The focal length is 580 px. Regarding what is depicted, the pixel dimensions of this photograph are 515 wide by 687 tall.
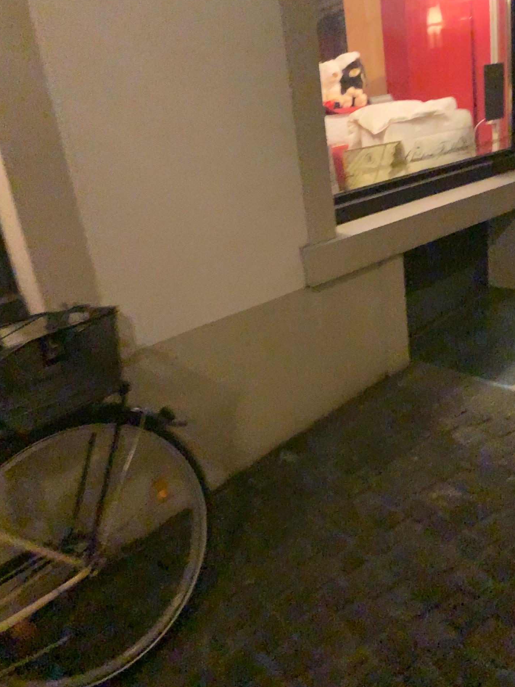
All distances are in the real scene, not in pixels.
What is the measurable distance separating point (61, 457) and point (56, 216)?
0.69m

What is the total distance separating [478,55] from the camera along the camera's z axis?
3.39 metres

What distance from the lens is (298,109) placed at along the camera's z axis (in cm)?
204

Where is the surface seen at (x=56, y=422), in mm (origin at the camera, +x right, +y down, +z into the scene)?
(-446, 175, 1285)

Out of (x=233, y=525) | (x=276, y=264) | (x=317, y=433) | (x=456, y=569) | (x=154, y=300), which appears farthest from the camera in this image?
(x=317, y=433)

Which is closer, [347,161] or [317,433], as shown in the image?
[317,433]

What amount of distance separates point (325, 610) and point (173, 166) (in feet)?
4.42

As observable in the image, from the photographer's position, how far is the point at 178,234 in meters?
1.82

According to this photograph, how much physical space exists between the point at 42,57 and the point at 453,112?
2.68 meters

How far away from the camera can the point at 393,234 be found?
2.46 metres

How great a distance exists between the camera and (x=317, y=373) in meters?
2.36

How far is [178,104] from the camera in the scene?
173cm

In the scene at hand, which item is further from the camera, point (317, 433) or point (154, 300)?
point (317, 433)

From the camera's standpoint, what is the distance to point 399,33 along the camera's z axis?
12.7ft

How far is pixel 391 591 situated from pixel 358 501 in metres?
0.37

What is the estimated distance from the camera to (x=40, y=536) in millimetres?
1688

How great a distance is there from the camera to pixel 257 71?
1.90 metres

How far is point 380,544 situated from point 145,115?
1447 mm

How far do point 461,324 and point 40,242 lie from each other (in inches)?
86.7

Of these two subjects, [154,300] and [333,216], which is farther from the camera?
[333,216]

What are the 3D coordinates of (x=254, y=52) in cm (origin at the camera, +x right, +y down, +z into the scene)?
(-1, -95, 188)

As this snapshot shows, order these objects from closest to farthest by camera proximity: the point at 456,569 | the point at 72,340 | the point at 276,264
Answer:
the point at 72,340, the point at 456,569, the point at 276,264

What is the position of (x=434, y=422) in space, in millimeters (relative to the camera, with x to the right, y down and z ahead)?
(693, 309, 2267)
